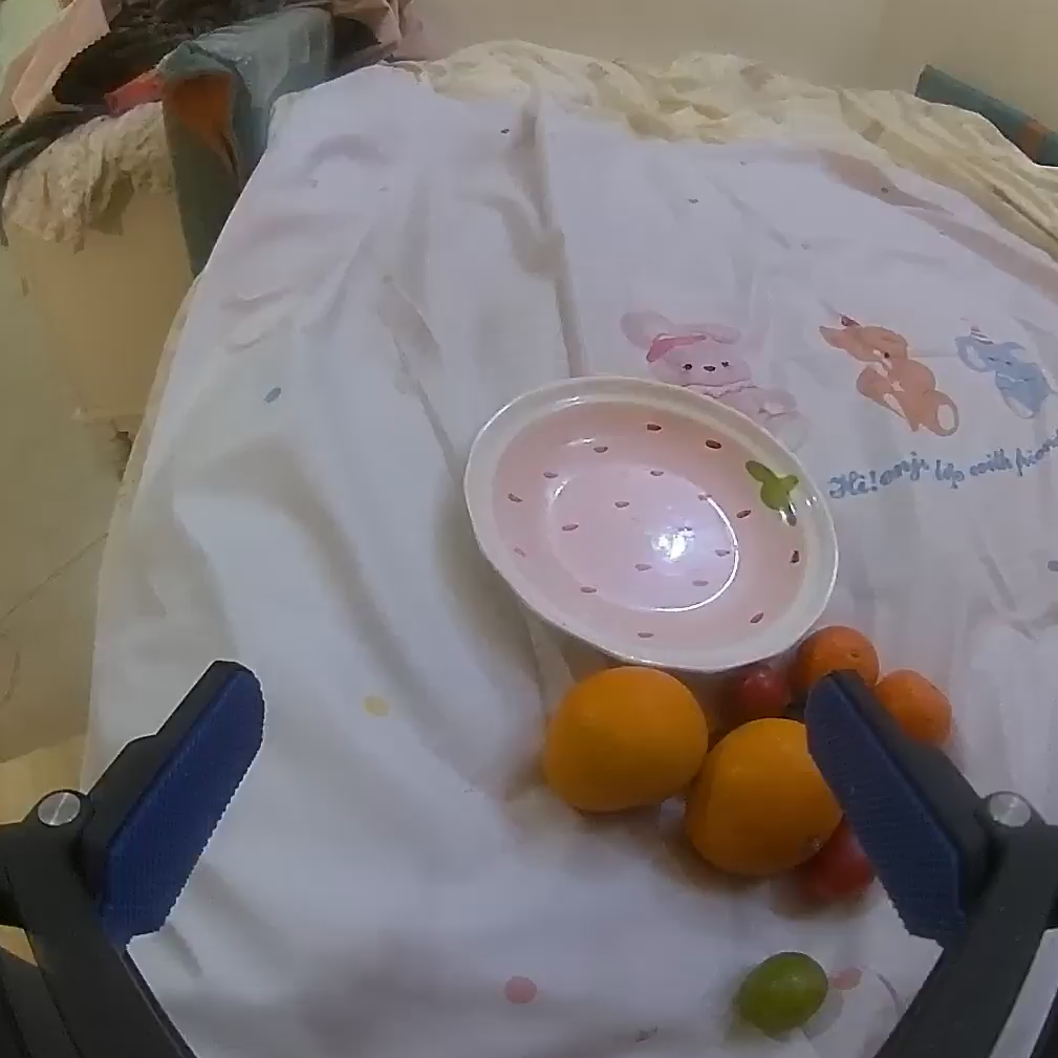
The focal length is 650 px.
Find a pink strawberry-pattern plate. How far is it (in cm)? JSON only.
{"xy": [649, 527], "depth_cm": 34.2}
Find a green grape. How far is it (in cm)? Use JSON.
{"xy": [778, 989], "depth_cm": 15.7}
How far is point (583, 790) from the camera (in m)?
0.214
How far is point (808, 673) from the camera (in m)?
0.264
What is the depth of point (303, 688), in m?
0.232
